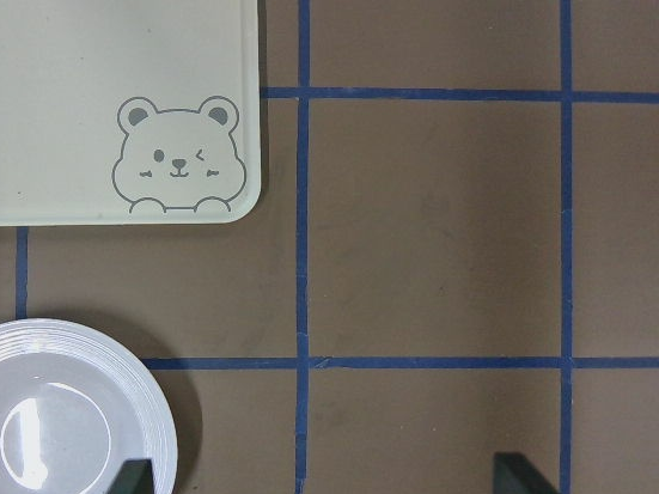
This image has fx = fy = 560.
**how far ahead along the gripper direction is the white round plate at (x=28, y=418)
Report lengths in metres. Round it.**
About 0.31 metres.

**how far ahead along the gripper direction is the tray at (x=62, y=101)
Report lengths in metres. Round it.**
About 0.34 metres.

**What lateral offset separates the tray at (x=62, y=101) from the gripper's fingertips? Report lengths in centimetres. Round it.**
20 centimetres to the left.

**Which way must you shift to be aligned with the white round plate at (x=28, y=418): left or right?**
Left.

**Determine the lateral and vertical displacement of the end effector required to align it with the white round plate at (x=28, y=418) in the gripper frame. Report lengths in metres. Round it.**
0.23 metres to the left / 0.11 metres down.

